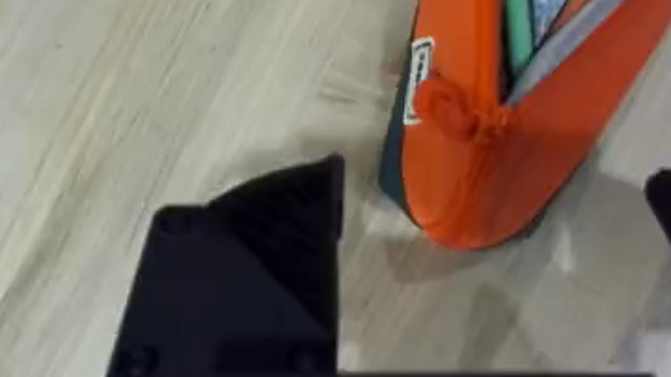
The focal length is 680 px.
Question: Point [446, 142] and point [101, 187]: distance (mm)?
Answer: 186

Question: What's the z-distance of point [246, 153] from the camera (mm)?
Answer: 341

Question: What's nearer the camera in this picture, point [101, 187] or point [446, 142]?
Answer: point [446, 142]

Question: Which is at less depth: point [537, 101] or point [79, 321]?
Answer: point [537, 101]

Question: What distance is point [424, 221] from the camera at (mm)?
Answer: 289

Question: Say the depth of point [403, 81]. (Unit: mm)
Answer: 325

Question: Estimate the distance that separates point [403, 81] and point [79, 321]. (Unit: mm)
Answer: 202

